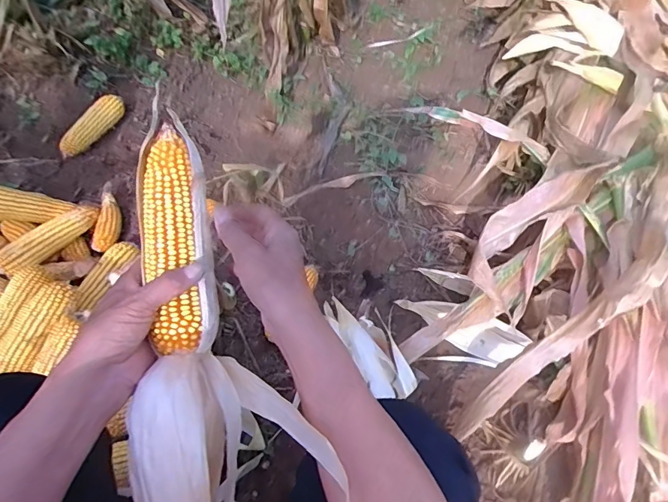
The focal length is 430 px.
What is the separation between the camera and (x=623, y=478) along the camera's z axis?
1.965ft

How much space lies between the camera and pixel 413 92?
130.6 cm

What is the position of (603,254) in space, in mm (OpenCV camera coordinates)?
(551, 7, 887)

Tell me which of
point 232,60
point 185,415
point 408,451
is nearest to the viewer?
point 408,451

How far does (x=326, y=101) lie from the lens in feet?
4.11

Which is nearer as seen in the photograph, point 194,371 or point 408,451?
point 408,451

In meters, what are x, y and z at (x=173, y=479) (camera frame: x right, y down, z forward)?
(-0.123, 0.175, 0.333)

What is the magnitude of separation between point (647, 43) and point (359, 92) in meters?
0.71

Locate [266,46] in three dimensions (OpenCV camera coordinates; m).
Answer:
(-0.199, -0.598, 1.266)

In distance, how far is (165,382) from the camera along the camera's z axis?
353 mm

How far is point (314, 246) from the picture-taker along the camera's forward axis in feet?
3.28

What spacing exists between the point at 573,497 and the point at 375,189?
699mm

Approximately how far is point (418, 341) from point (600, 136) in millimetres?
712

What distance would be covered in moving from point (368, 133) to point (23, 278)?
0.83 metres

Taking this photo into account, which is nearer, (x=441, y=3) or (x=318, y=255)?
(x=318, y=255)

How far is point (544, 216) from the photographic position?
2.831 feet

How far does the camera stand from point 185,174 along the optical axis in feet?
1.28

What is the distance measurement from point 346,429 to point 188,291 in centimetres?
17.2

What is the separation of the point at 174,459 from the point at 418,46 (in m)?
1.40

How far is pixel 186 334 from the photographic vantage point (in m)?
0.37

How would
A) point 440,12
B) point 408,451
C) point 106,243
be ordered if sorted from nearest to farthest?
1. point 408,451
2. point 106,243
3. point 440,12

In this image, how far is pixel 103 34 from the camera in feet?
4.38
